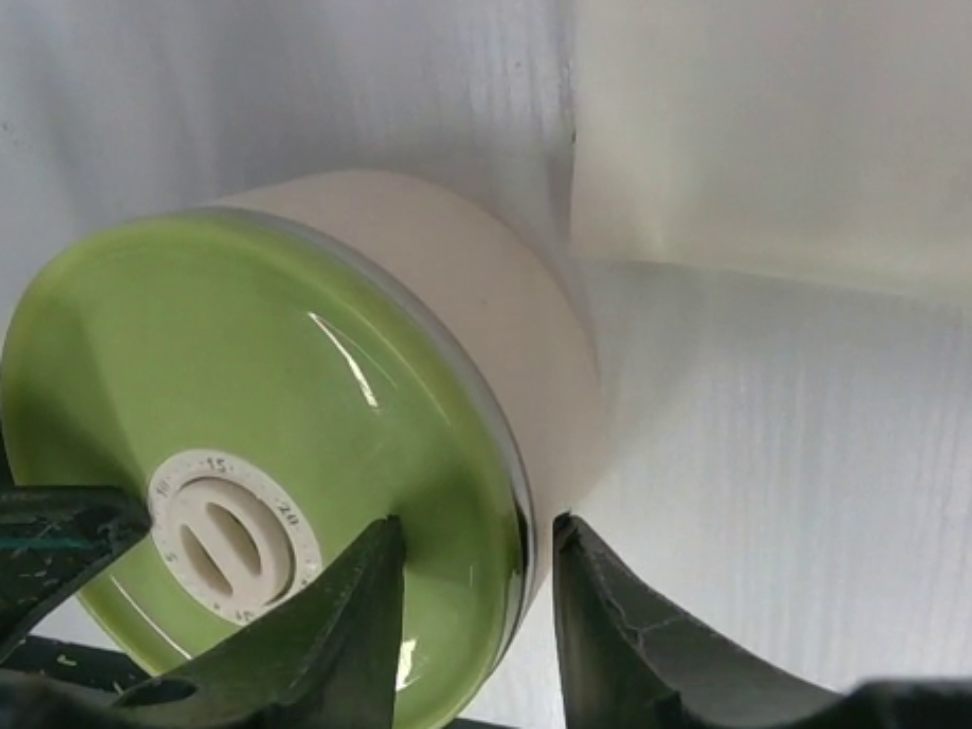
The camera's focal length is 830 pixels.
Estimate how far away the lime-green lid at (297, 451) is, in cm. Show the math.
Actual span ≈ 10.7 cm
Edges: (42, 273), (516, 603)
Span in pixels = √((516 - 42)² + (603 - 273)²) = 578 px
Depth = focal length × actual span / span in pixels = 830 × 10.7 / 578 = 15.4 cm
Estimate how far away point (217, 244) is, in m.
0.137
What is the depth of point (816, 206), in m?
0.151
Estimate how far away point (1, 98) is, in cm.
22.8
